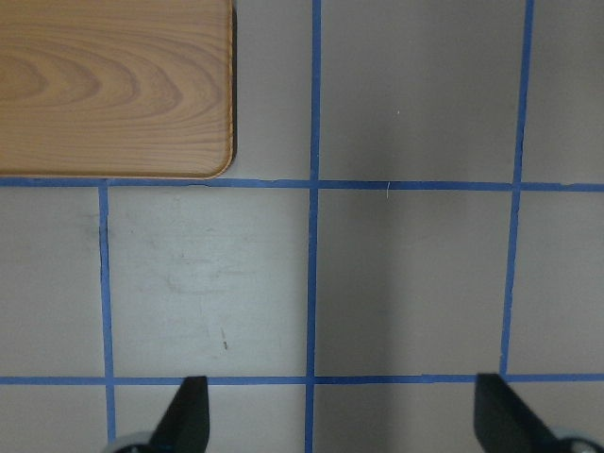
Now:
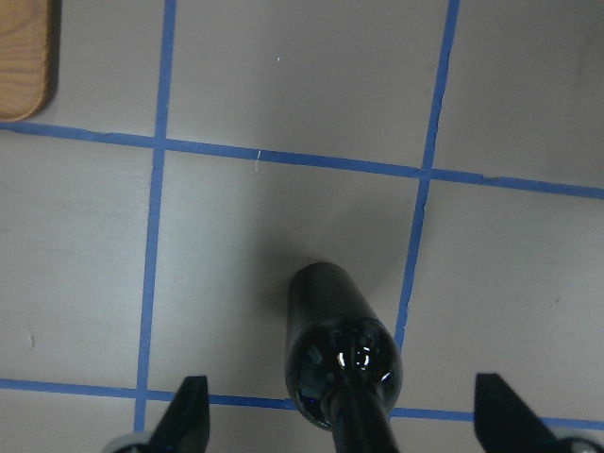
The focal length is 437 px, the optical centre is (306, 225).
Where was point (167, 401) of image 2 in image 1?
[331, 384]
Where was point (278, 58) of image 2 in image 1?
[399, 112]
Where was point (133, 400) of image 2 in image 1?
[304, 385]
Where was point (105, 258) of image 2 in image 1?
[277, 275]
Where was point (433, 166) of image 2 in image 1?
[522, 180]
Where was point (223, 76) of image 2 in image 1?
[358, 130]
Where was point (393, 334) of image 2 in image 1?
[501, 315]
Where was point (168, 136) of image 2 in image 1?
[320, 178]
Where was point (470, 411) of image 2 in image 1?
[568, 372]
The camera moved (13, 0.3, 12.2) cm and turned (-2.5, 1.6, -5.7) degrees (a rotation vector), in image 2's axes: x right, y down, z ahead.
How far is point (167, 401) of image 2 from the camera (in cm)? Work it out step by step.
In image 1: (331, 384)
Lens distortion: small
With the camera's turn undone = (331, 384) rotated by (2.5, -1.6, 5.7) degrees = (304, 364)
Shift in x = 304 - 167 = 137 px
Pixels from centre = 304 - 306 = -2 px
Depth = (focal length * move right - pixels from centre * move ahead) / shift = (437 * 13 - (-2) * 12.2) / 137 = (5681 - (-24.4)) / 137 = 5705.4 / 137 = 41.6 cm
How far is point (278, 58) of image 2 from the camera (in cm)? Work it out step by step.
In image 1: (399, 112)
Lens distortion: small
With the camera's turn undone = (399, 112) rotated by (2.5, -1.6, 5.7) degrees = (399, 101)
Shift in x = 399 - 278 = 121 px
Pixels from centre = 399 - 306 = 93 px
Depth = (focal length * move right - pixels from centre * move ahead) / shift = (437 * 13 - 93 * 12.2) / 121 = (5681 - 1134.6) / 121 = 4546.4 / 121 = 37.6 cm
